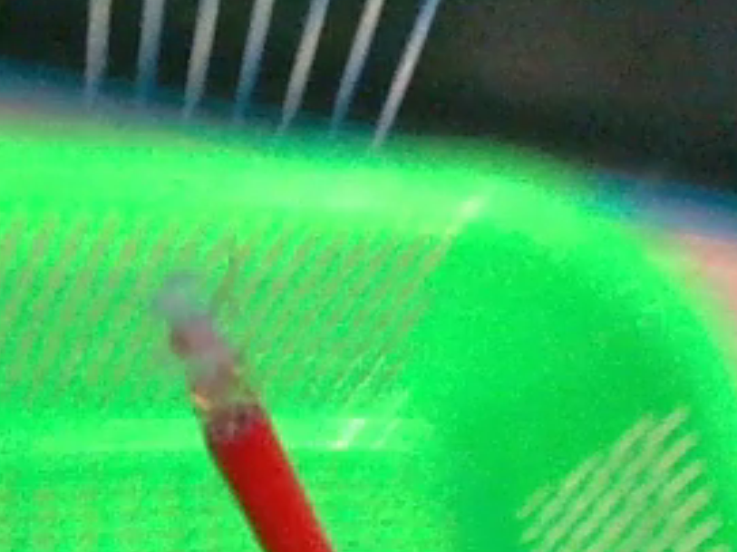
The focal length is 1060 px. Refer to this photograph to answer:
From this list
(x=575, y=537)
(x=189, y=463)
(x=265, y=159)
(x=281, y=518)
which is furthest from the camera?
(x=189, y=463)

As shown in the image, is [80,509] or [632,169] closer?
[80,509]

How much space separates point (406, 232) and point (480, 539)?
0.329 ft

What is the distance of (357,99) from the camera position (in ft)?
1.330

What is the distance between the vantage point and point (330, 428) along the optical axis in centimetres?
32.5

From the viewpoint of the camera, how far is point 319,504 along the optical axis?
317 mm

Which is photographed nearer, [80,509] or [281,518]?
[281,518]

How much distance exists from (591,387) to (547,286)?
30 millimetres

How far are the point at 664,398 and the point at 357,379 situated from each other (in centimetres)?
9.1

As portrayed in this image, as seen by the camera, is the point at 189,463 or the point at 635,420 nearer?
the point at 635,420

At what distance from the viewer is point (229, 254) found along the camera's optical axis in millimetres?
269

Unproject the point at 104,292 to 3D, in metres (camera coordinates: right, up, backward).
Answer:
(-0.068, -0.005, -0.271)

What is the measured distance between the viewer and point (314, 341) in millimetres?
300

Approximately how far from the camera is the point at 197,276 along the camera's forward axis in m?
0.272

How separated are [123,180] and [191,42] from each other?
147 millimetres

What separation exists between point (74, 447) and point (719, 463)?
6.98 inches

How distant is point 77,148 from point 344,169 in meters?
0.065

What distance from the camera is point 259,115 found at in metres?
0.411

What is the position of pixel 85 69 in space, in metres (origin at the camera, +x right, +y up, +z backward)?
(-0.104, 0.075, -0.394)

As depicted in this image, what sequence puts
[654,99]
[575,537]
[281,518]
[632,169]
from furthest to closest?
[632,169] → [654,99] → [575,537] → [281,518]

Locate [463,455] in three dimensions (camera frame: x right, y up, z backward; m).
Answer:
(0.029, -0.055, -0.320)

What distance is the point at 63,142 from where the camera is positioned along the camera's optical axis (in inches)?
9.93

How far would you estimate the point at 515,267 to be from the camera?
28.4 cm
